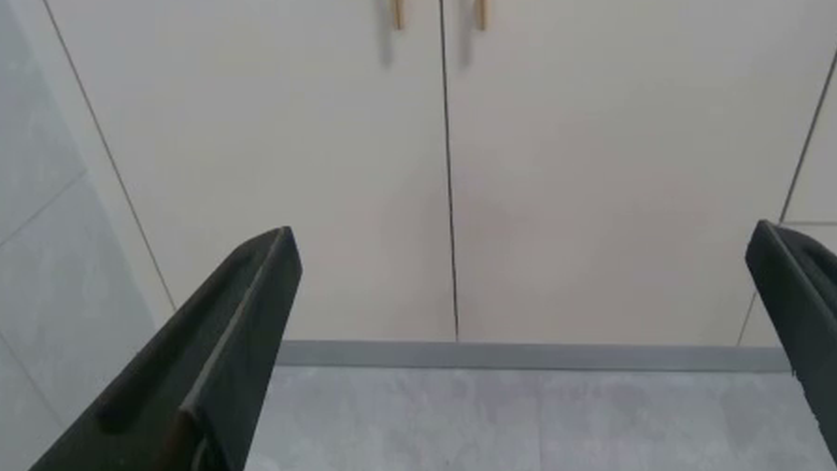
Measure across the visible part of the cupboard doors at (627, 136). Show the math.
Actual span ≈ 41.7 cm
Endpoints: (449, 136), (804, 136)
Span in pixels = 804 − 449 = 355 px
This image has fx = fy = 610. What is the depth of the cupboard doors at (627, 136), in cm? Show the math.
Distance from the camera = focal length × actual span / span in pixels = 610 × 41.7 / 355 = 71.7 cm
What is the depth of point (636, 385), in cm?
100.1
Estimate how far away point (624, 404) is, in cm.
97.8
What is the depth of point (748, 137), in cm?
70.7
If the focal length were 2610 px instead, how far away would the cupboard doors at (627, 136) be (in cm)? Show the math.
Distance from the camera = focal length × actual span / span in pixels = 2610 × 41.7 / 355 = 306.6 cm
